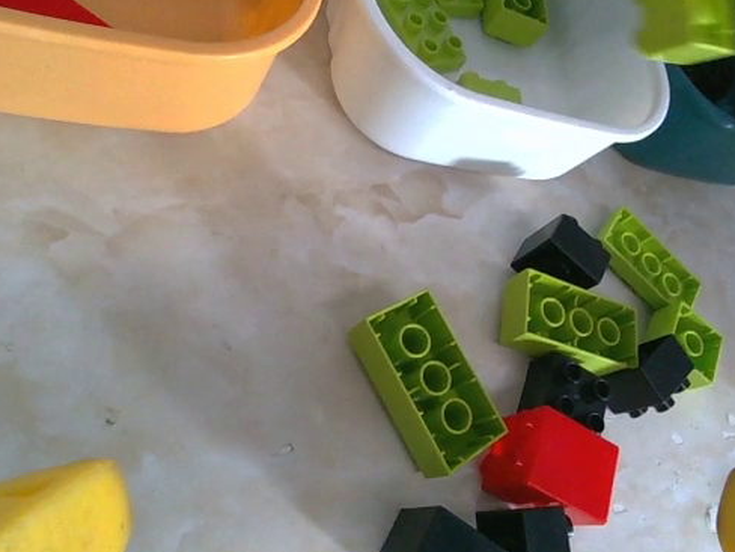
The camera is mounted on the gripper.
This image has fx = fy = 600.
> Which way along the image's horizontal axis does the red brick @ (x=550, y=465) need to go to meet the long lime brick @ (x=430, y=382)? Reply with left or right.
Left
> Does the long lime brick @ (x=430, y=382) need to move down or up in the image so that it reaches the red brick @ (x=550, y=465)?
Down
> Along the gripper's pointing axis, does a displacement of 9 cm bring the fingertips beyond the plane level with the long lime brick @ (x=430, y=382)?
No
